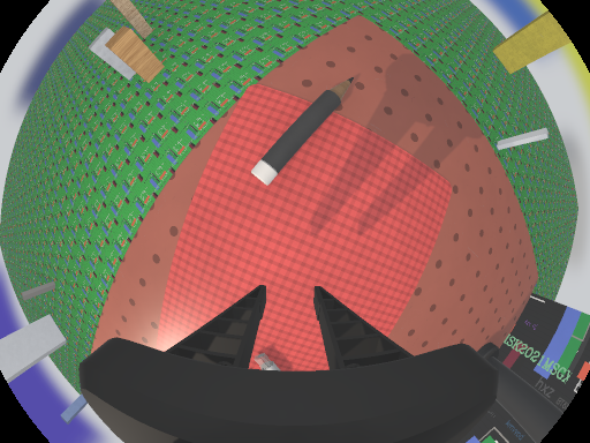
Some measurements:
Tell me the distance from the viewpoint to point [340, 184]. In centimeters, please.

17.4 centimeters

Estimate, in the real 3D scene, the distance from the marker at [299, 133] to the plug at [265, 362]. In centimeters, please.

21.7 centimeters

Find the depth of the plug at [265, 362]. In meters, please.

0.174 meters

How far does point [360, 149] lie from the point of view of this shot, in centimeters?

17.3 centimeters

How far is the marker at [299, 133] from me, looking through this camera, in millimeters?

153 millimeters

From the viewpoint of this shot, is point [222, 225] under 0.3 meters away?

yes

